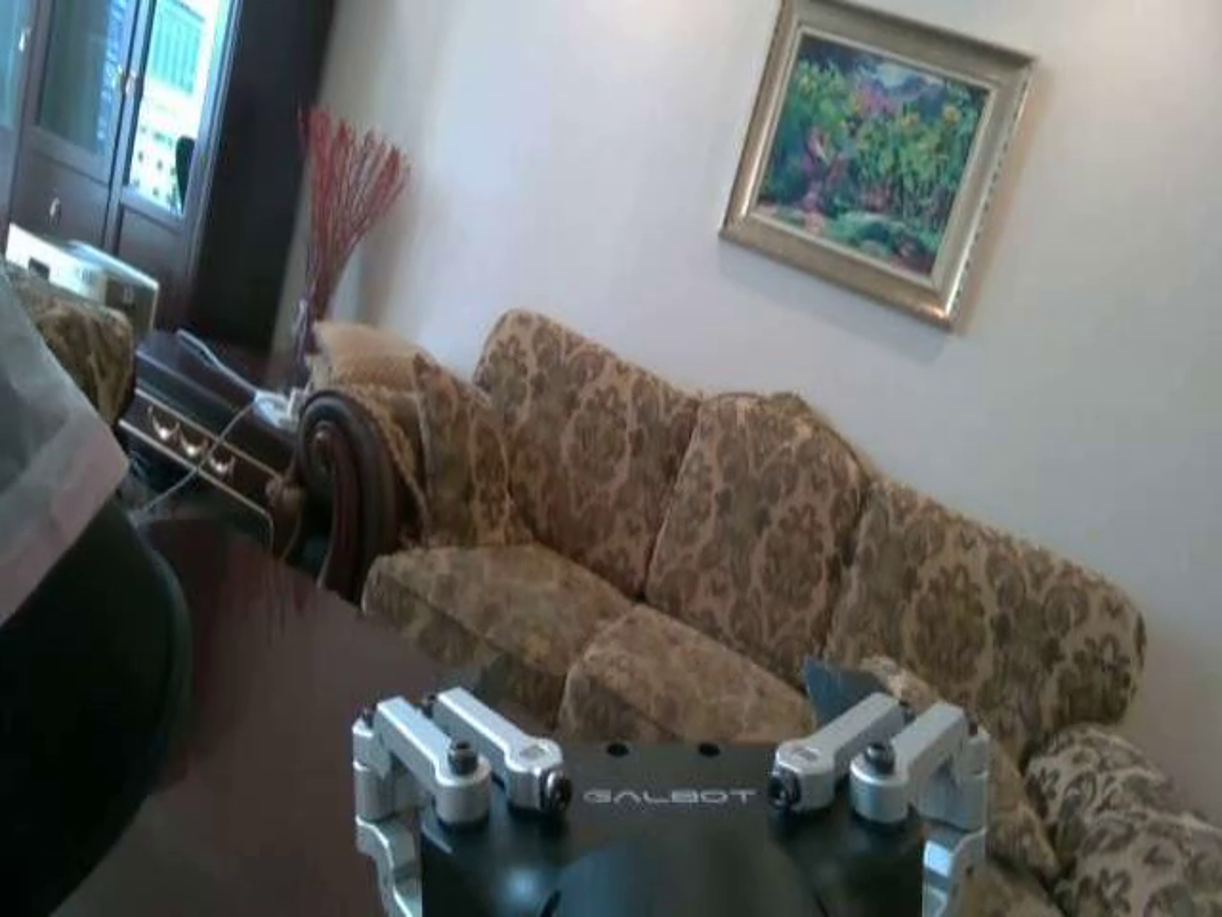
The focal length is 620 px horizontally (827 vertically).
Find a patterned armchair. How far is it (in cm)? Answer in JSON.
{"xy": [587, 526], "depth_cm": 197.3}
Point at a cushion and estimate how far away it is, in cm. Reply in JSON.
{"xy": [770, 488], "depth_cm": 188.0}
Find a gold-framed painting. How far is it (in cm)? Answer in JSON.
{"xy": [884, 119], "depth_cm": 202.9}
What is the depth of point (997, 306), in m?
1.981
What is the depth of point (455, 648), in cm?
141.6
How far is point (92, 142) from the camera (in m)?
2.504
